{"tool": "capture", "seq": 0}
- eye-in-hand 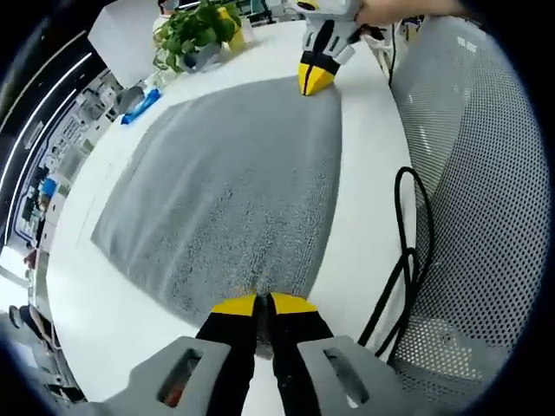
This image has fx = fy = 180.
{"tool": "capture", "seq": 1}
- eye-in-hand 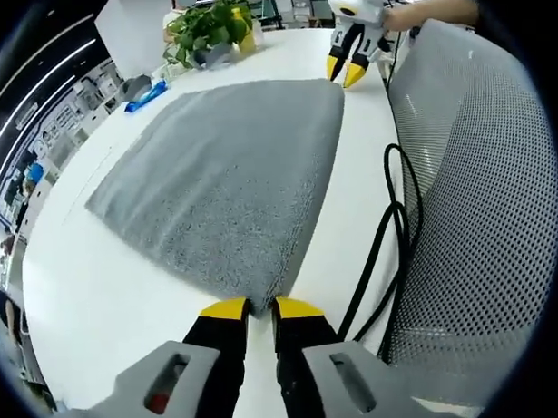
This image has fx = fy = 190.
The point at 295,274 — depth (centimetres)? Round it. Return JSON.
{"estimate_cm": 13}
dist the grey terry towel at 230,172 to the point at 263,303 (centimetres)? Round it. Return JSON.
{"estimate_cm": 13}
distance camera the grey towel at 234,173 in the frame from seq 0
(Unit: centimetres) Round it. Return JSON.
{"estimate_cm": 18}
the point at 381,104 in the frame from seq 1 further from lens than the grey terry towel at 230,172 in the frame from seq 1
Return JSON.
{"estimate": true}
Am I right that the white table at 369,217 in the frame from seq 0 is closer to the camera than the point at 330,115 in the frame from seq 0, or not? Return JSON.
{"estimate": true}
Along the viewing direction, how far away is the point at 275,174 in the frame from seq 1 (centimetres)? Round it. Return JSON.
{"estimate_cm": 18}
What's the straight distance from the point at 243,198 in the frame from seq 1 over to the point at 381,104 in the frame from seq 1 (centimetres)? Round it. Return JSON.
{"estimate_cm": 26}
